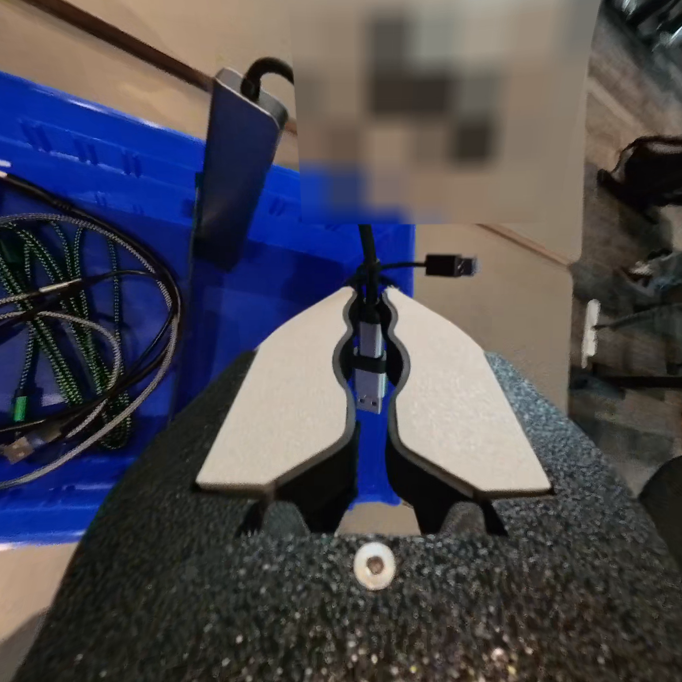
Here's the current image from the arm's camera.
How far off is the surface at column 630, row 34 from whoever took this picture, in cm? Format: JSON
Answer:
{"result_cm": 201.3}
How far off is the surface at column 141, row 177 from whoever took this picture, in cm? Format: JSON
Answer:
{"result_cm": 24.1}
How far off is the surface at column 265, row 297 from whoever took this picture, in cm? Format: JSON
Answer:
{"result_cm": 31.8}
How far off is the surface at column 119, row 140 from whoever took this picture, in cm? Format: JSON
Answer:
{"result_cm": 21.1}
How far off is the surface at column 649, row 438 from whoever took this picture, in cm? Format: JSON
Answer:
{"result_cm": 167.0}
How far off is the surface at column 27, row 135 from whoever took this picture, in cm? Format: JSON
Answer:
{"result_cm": 21.0}
